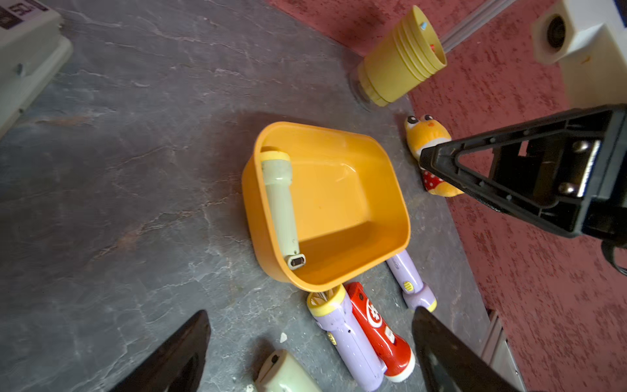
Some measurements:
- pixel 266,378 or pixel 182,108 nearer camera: pixel 266,378
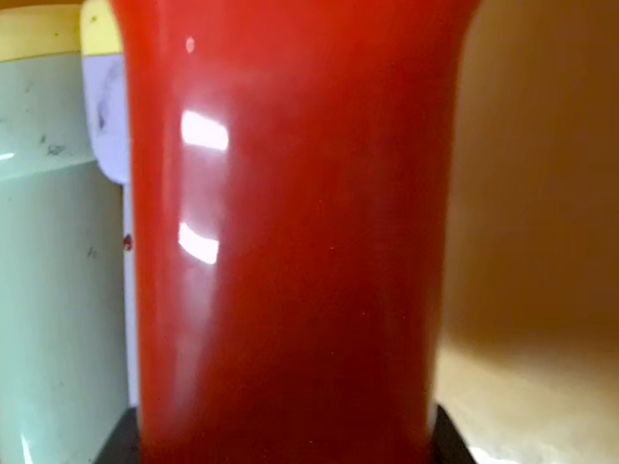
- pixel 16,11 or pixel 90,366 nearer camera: pixel 16,11
